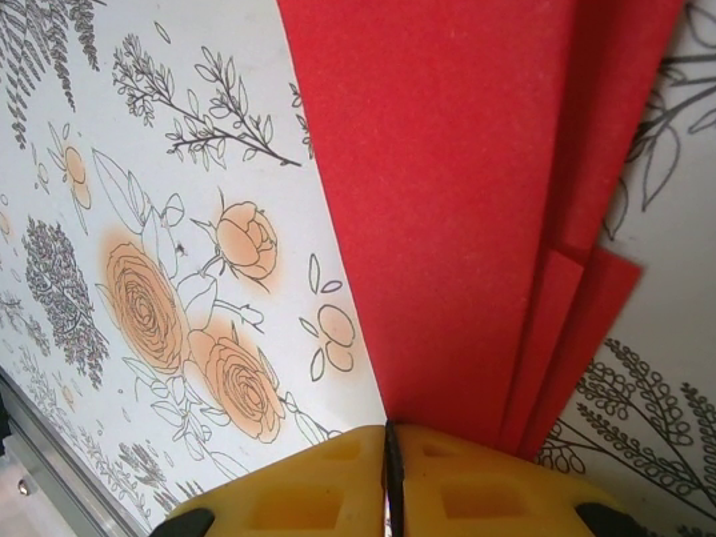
Quick one: depth of point (362, 519)?
A. 37 mm B. 62 mm
-> B. 62 mm
Please tell me the depth of point (76, 117) as seen from the camera.
A. 137 mm B. 31 mm C. 15 mm D. 65 mm
-> A. 137 mm
What's the range from the camera to point (11, 476)?
A. 153 mm B. 333 mm C. 725 mm D. 1579 mm
-> B. 333 mm
What is the true 3D distance from point (164, 245) to point (76, 117)?
A. 85 mm B. 167 mm C. 22 mm D. 44 mm
-> D. 44 mm
what depth is point (278, 275) at
A. 68 mm B. 46 mm C. 102 mm D. 31 mm
-> C. 102 mm
